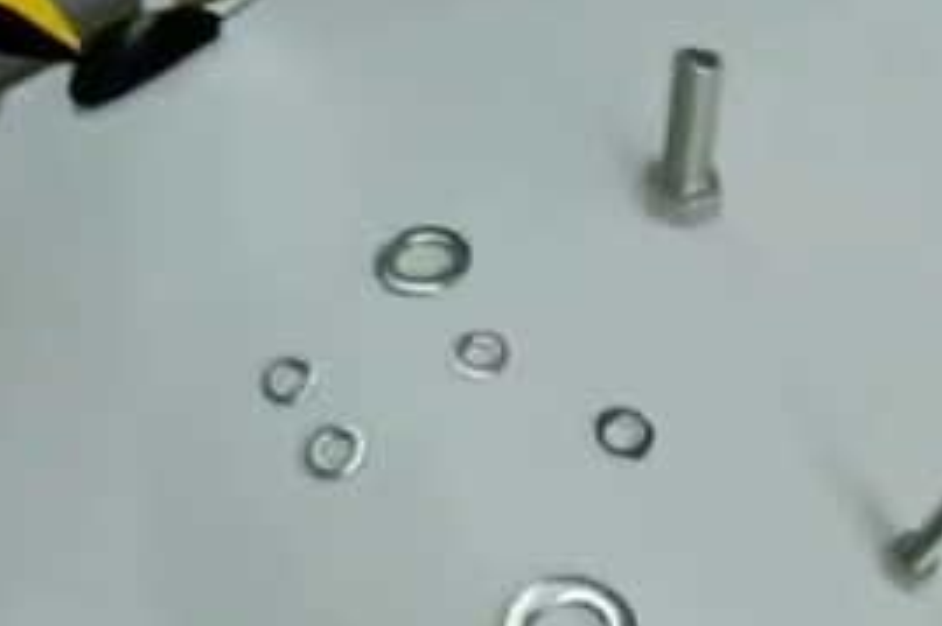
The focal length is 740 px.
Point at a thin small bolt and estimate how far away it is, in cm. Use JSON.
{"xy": [912, 557], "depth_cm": 18.4}
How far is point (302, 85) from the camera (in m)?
0.370
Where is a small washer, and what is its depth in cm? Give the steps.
Pixel: (407, 278)
Endpoints: (381, 281), (463, 240)
Size in pixels = √((463 - 381)² + (281 - 240)²) = 92 px
Actual size ≈ 3.5 cm
Depth = focal length · actual size / size in pixels = 740 · 3.5 / 92 = 28.2 cm
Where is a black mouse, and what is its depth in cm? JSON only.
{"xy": [134, 50], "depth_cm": 38.4}
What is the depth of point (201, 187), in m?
0.318
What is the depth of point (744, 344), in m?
0.241
